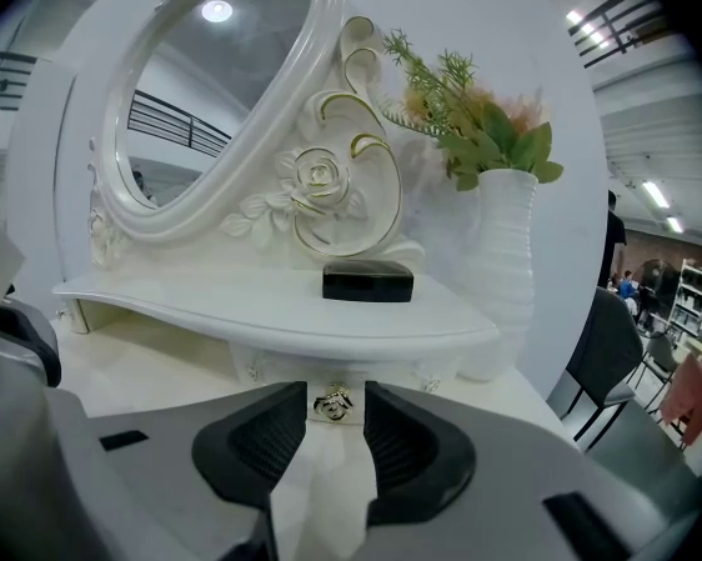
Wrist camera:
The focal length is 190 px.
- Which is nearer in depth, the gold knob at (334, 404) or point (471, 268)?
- the gold knob at (334, 404)
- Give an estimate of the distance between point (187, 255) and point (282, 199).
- about 16.8 centimeters
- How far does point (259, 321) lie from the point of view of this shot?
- about 9.7 centimeters
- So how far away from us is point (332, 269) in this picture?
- about 13.7 centimeters
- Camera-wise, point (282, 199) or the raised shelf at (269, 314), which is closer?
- the raised shelf at (269, 314)
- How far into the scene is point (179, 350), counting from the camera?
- about 17.5 centimeters
